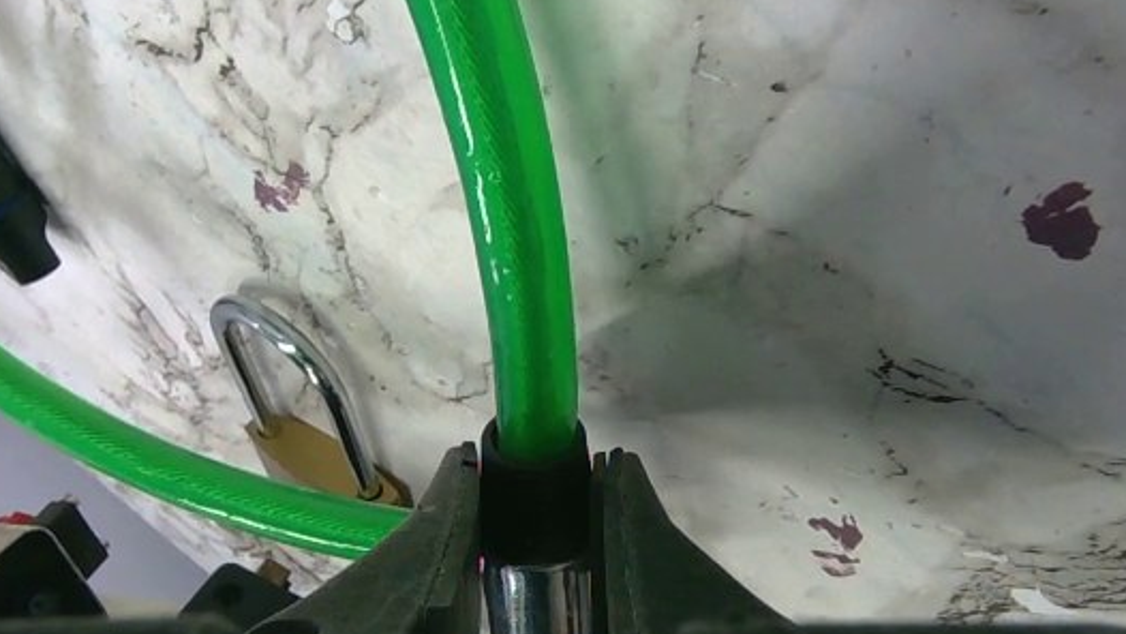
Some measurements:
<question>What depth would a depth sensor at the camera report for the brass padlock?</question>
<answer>26.3 centimeters</answer>
